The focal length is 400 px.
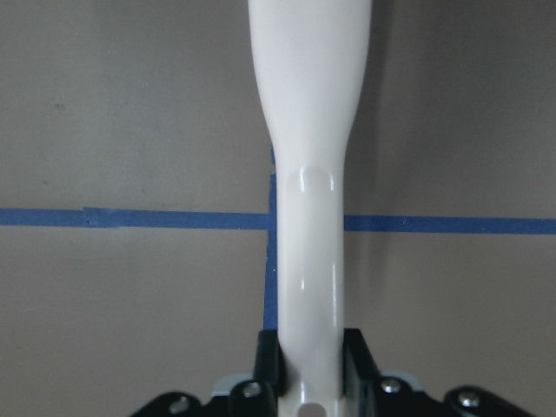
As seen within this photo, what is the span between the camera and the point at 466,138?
20.7 cm

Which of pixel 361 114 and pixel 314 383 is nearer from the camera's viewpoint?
pixel 314 383

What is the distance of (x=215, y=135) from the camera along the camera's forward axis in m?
0.198

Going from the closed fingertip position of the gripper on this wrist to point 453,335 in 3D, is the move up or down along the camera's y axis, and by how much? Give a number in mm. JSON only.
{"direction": "down", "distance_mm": 23}

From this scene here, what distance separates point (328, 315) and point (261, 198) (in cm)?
8.8

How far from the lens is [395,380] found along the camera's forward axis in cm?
11.5

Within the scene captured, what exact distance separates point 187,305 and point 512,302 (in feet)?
0.650

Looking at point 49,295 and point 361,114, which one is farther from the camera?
point 49,295

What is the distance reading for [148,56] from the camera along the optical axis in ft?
0.601

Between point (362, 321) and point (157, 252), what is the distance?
128 mm

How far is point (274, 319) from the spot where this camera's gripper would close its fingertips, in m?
0.083

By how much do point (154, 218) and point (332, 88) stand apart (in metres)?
0.124

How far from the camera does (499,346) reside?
10.24 inches

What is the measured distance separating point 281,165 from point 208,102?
69 mm

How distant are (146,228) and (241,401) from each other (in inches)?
5.15

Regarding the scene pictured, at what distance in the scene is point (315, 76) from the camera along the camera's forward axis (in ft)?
0.438

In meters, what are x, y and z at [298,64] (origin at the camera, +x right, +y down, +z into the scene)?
(0.005, -0.047, 0.133)

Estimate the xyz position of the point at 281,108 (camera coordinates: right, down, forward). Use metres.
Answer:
(-0.001, -0.034, 0.139)

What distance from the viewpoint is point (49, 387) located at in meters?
0.250

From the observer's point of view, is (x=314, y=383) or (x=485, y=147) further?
(x=485, y=147)

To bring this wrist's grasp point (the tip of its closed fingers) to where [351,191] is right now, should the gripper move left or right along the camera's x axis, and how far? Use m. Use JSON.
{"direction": "right", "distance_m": 0.026}

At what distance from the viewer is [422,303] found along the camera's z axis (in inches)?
9.60

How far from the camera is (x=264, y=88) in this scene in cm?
14.3

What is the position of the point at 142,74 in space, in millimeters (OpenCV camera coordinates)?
(-65, -61, 186)

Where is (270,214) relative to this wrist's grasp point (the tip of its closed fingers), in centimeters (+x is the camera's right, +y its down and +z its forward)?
(-1.8, -5.6, 5.6)

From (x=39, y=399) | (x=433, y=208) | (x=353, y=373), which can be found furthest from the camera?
(x=39, y=399)

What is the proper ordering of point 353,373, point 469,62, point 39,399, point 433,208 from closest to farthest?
1. point 353,373
2. point 469,62
3. point 433,208
4. point 39,399
